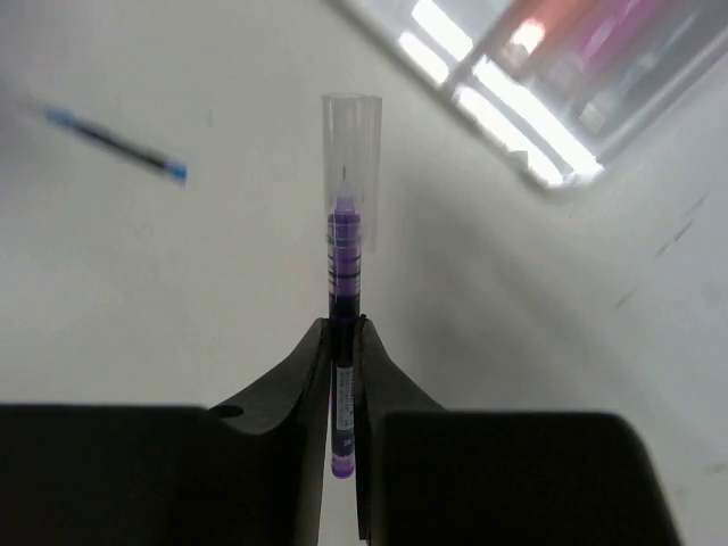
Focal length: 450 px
How much distance separates the camera from the spot at pixel [320, 24]? Use a full sentence.

The range from the camera to the spot at pixel [320, 24] is 0.245 m.

Next: depth of the spot at pixel [329, 27] minus depth of the purple pen near [346, 245]. Use a full sentence.

The spot at pixel [329, 27] sits deeper in the scene than the purple pen near [346, 245], by 0.120 m.

Which is closer to the camera if you compare the spot at pixel [125, 190] and the spot at pixel [371, 251]? Use a full sentence.

Between the spot at pixel [125, 190] and the spot at pixel [371, 251], the lens is nearest to the spot at pixel [371, 251].

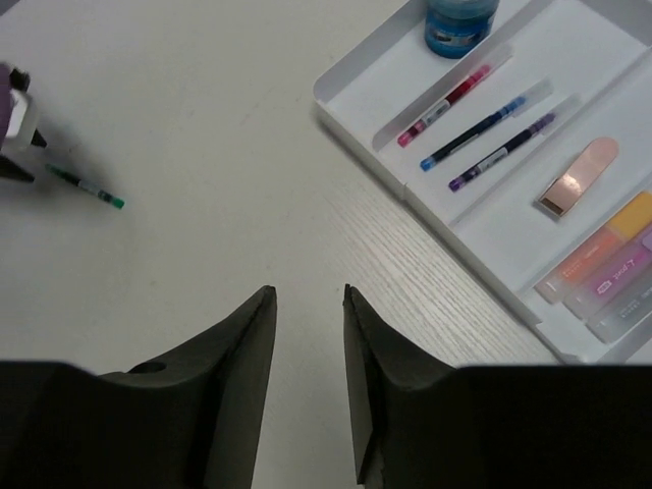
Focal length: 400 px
How much distance separates the camera from the tray near [571, 52]? Use a full sentence.

The range from the camera to the tray near [571, 52] is 0.375 m.

Which is closer to the camera if you compare the spot at pixel [616, 287] and the spot at pixel [488, 126]? Use a full sentence.

Between the spot at pixel [616, 287] and the spot at pixel [488, 126], the lens is nearest to the spot at pixel [616, 287].

